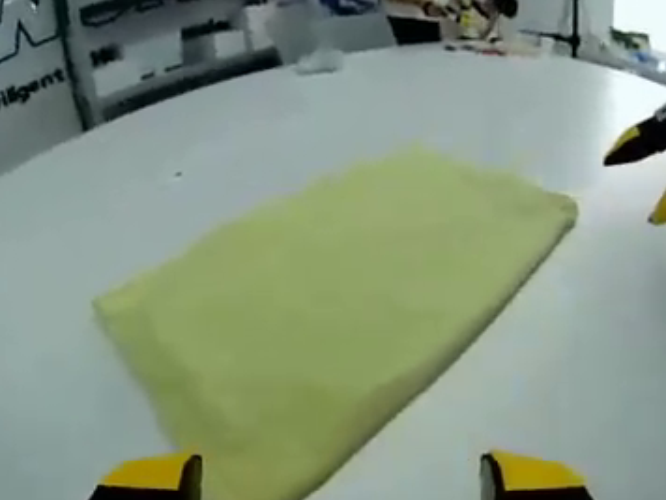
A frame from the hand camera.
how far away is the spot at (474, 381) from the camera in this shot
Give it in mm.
approximately 195 millimetres
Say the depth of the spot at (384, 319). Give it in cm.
approximately 23.8 centimetres
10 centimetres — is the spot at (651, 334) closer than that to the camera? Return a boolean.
false
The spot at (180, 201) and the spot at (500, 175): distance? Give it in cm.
approximately 34.1 centimetres
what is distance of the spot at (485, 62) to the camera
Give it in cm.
approximately 110.7 centimetres
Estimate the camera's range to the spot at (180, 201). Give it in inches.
approximately 16.0 inches
